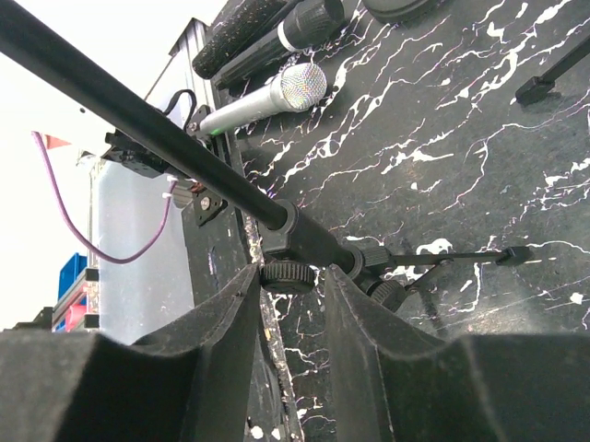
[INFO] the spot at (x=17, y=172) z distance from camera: 1998 mm
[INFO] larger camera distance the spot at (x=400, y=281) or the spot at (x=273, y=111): The spot at (x=273, y=111)
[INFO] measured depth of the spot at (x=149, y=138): 95 mm
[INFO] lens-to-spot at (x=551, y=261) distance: 228 mm
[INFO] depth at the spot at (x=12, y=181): 2005 mm
